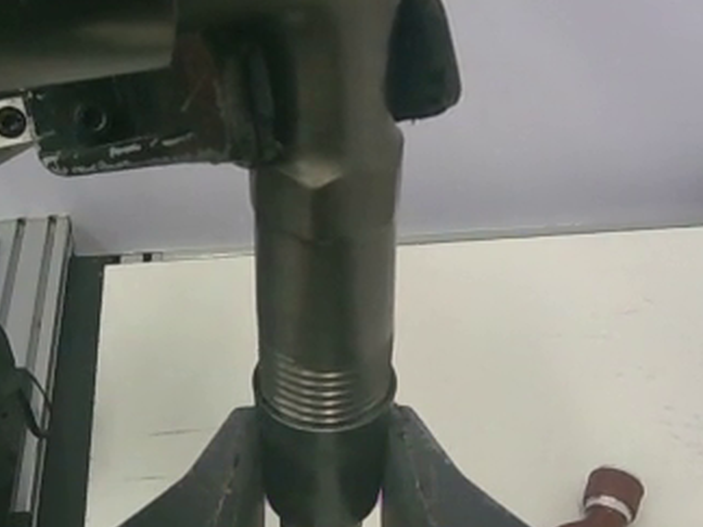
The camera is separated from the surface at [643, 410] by 66.8 centimetres.
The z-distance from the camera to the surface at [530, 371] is 69.7 centimetres.
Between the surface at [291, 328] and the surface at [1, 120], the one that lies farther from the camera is the surface at [1, 120].
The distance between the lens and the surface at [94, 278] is 77.7 centimetres.
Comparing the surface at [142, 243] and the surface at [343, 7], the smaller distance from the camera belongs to the surface at [343, 7].
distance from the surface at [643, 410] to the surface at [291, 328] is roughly 61.3 centimetres
